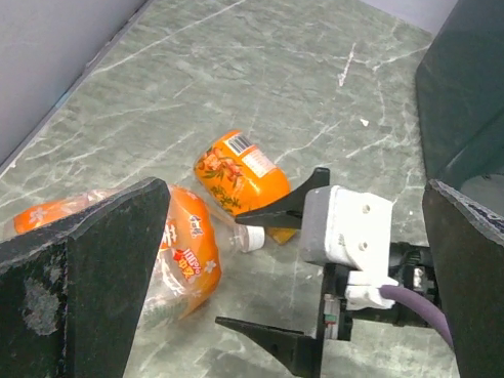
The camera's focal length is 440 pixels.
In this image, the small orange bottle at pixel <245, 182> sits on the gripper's left.
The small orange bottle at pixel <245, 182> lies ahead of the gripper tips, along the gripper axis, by 5.8 in.
